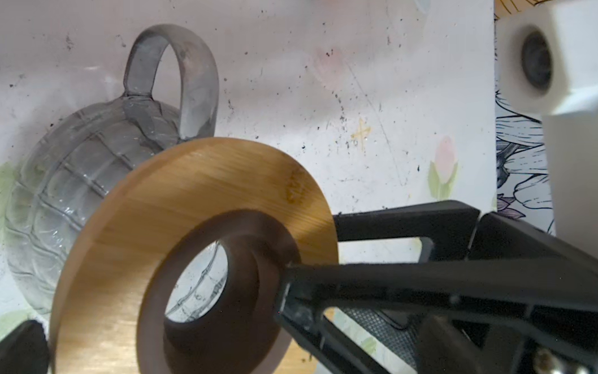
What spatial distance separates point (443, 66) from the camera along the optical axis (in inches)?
15.92

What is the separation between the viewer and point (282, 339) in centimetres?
14.1

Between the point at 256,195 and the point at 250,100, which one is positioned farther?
the point at 250,100

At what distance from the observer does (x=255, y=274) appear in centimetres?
14.1

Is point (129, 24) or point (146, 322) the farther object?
point (129, 24)

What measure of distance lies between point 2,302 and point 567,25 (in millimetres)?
239

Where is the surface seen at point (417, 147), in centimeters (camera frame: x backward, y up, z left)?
(-39.3, 3.8, -11.1)

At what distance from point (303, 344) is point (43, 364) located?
70 mm

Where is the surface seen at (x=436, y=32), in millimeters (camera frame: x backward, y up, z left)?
(-387, 144, -133)

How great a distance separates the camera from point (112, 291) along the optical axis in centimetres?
9.5

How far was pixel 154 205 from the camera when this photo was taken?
9.9 cm

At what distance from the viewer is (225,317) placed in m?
0.144

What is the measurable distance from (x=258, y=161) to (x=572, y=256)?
9.6 centimetres

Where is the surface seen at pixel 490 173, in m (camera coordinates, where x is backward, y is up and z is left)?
(-0.513, 0.020, -0.227)

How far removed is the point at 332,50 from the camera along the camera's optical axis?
0.290 m

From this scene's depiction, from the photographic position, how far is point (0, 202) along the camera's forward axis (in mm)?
158

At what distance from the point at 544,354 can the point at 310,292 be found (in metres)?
0.059

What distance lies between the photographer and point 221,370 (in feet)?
0.433

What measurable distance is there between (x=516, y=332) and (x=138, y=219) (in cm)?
10.2

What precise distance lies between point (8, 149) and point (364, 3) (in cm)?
27.0

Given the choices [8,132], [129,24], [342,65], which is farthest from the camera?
[342,65]

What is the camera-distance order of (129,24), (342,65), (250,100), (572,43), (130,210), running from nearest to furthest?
(130,210), (572,43), (129,24), (250,100), (342,65)

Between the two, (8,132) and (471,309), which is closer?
(471,309)
